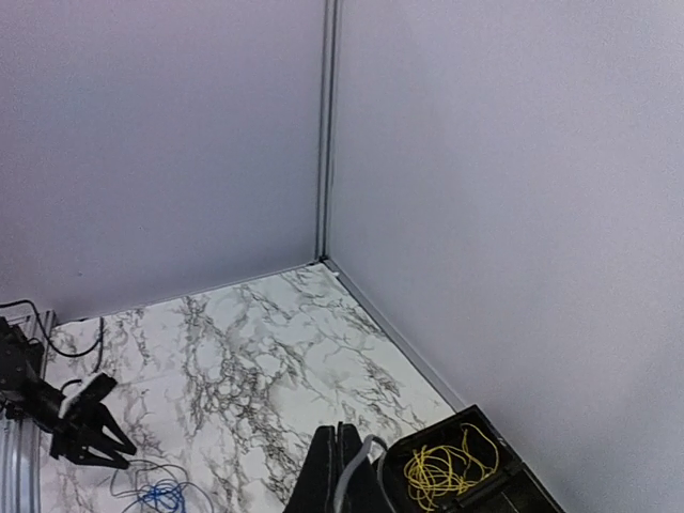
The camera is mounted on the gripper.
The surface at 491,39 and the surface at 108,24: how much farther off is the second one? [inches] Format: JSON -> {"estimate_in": 4.2}
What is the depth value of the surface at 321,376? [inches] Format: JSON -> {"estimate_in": 25.3}
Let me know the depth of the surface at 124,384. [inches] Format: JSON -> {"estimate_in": 22.8}
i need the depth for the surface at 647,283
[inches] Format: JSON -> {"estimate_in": 11.4}
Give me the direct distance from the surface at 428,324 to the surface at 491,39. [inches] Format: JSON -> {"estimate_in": 19.3}
